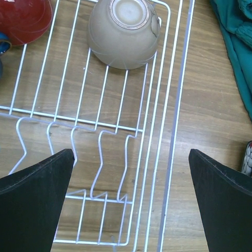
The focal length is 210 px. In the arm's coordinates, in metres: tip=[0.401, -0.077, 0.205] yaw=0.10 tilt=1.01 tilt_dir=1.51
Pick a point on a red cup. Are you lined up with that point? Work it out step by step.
Red cup: at (14, 18)
Spot straight below the gripper: (106, 153)
Gap right in the image ≈ -0.123 m
Gap up in the image ≈ 0.167 m
Image right, in the arm's axes = (cos(yaw), sin(yaw)) = (cos(0.10), sin(0.10)) = (0.995, 0.100)
Image up, in the arm's axes = (-sin(yaw), cos(yaw)) = (-0.100, 0.995)
Move = gap right · image right + gap up · image up = -0.123 · (0.995, 0.100) + 0.167 · (-0.100, 0.995) = (-0.139, 0.154) m
Goal = tip + move = (0.401, -0.077) + (-0.139, 0.154) = (0.262, 0.077) m
Length of the move = √((-0.139)² + 0.154²) = 0.207 m
Lined up (within 0.02 m)? 0.207 ≥ 0.02, so no
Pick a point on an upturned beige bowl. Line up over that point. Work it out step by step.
Upturned beige bowl: at (123, 32)
Spot straight below the gripper: (106, 153)
Gap right in the image ≈ 0.011 m
Gap up in the image ≈ 0.155 m
Image right, in the arm's axes = (cos(yaw), sin(yaw)) = (cos(0.10), sin(0.10)) = (0.995, 0.100)
Image up, in the arm's axes = (-sin(yaw), cos(yaw)) = (-0.100, 0.995)
Move = gap right · image right + gap up · image up = 0.011 · (0.995, 0.100) + 0.155 · (-0.100, 0.995) = (-0.005, 0.155) m
Goal = tip + move = (0.401, -0.077) + (-0.005, 0.155) = (0.396, 0.078) m
Length of the move = √((-0.005)² + 0.155²) = 0.155 m
Lined up before moving (within 0.02 m)? 0.155 ≥ 0.02, so no
